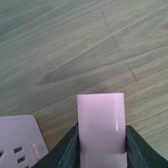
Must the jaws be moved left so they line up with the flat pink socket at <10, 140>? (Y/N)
Y
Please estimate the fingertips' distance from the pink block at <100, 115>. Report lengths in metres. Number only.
0.027
